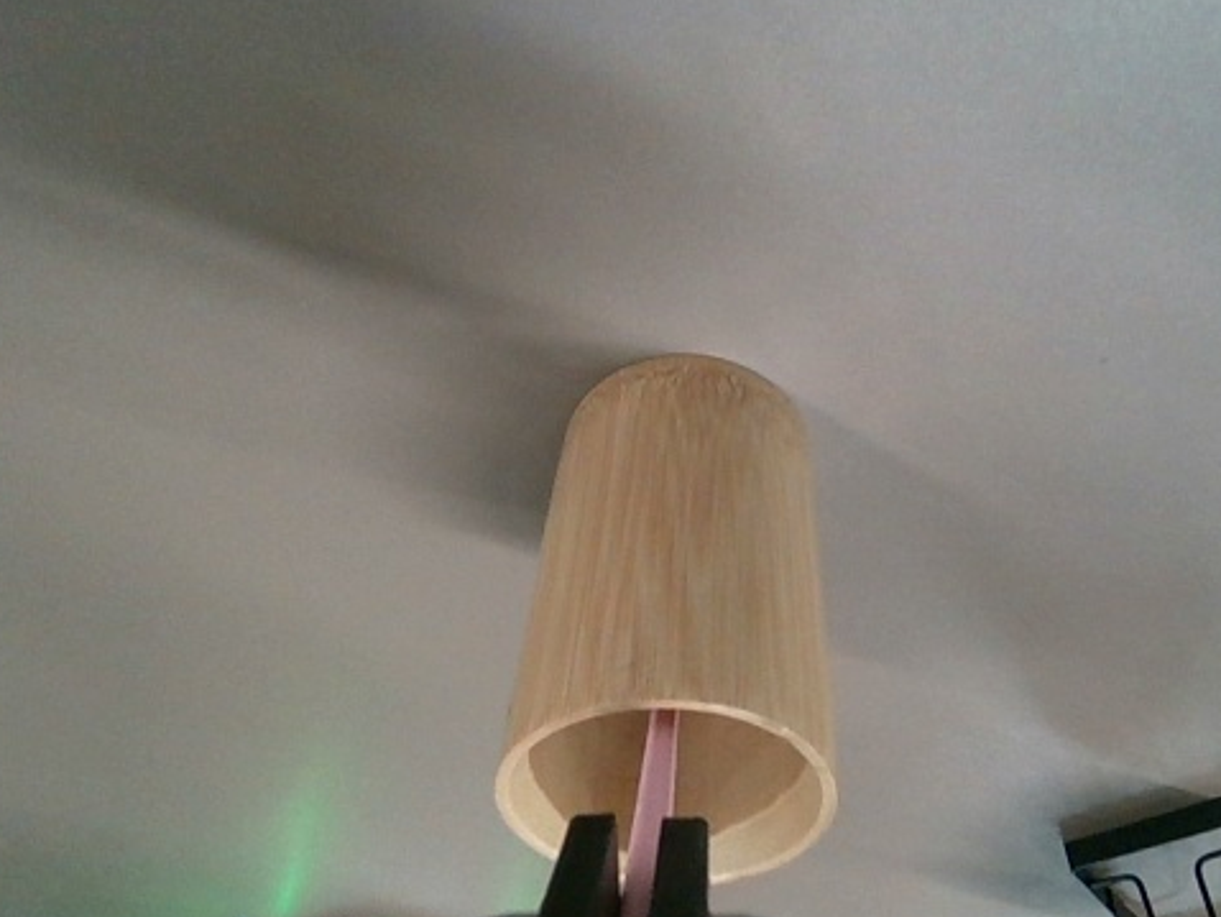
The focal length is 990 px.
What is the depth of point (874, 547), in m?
0.35
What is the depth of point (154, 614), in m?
0.39
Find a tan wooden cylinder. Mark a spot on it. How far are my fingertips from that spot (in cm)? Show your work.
Where the fingertips would meet: at (638, 864), depth ≈ 16.4 cm
Tan wooden cylinder: at (678, 601), depth ≈ 23.8 cm
Ahead = object depth - fingertip depth = 23.8 - 16.4 = 7.4 cm
Right of the fingertips ≈ 0.5 cm
Down from the fingertips ≈ -3.6 cm
Straight-line distance = √(ahead² + right² + down²) = √(7.4² + 0.5² + (-3.6)²) = 8.2 cm
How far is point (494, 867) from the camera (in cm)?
51.9
